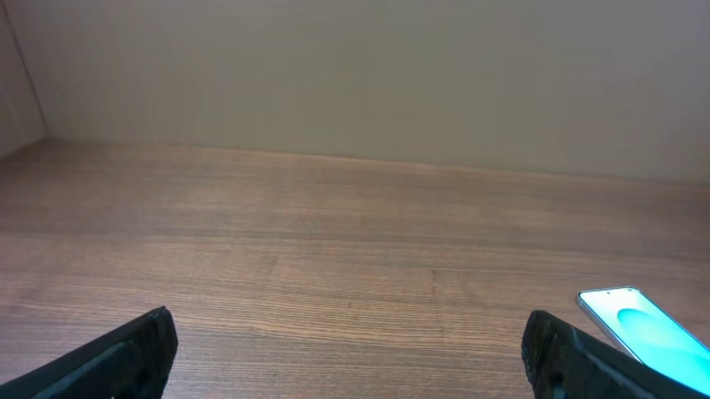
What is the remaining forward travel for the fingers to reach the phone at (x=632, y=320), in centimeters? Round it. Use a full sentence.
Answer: Only counting the approach direction, the phone at (x=632, y=320) is forward of the fingertip plane by 17 centimeters.
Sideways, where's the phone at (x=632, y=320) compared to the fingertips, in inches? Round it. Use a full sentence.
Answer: To line the gripper up with the phone at (x=632, y=320), it needs to move 10 inches to the right.
